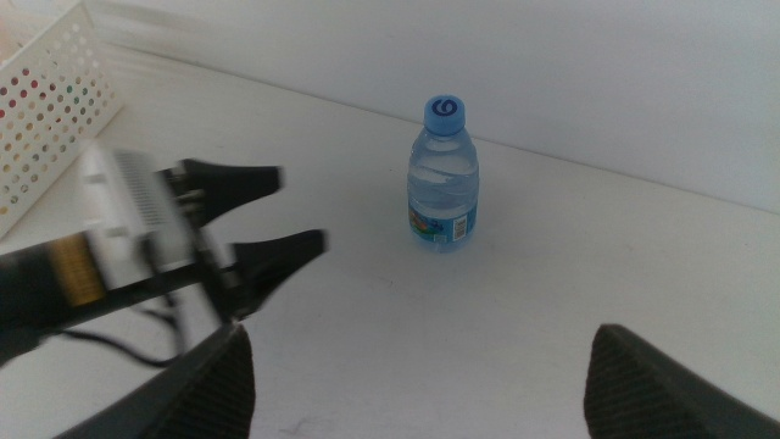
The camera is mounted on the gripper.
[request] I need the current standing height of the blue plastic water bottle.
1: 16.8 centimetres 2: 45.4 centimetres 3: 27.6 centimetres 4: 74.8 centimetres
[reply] 1
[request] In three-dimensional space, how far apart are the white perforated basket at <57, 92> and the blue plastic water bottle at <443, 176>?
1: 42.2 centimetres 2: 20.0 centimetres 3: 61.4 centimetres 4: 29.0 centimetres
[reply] 1
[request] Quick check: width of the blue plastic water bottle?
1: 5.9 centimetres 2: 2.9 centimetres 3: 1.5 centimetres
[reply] 1
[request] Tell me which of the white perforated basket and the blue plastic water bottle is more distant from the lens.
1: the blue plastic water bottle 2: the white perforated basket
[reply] 2
